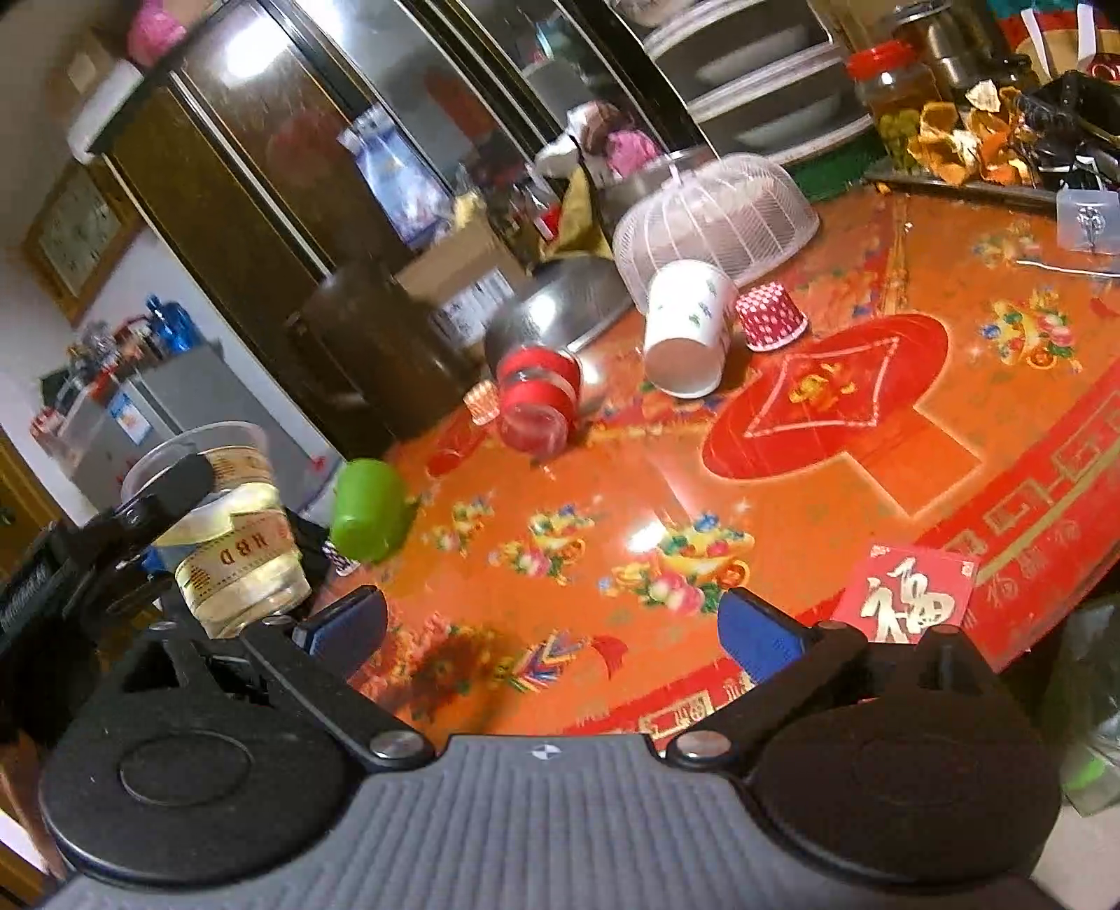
<question>Which way must the small red dotted cup at <771, 318> move to be centred horizontally in the photo, right or left?</question>
<answer>left</answer>
<question>In this gripper camera view, is the white paper cup at <687, 336> too wide to fit between fingers that open to 3 centimeters?</question>
<answer>yes</answer>
<question>In image coordinates, must the green cup at <368, 511> move up or down to reach the white paper cup at <687, 336>?</question>
<answer>up</answer>
<question>To bring the green cup at <368, 511> to the upturned steel bowl at <554, 315>, should the robot move it toward the left or the right side of the image?</question>
<answer>right</answer>
<question>Which way along the image's horizontal axis does the white paper cup at <687, 336> need to go to meet the green cup at <368, 511>? Reply with left or right.</question>
<answer>left</answer>
<question>Relative to the photo, should the red jar be pushed down or up so it arrives at the red card?</question>
<answer>down</answer>
<question>To land on the red card, should the upturned steel bowl at <554, 315> move up or down on screen?</question>
<answer>down</answer>
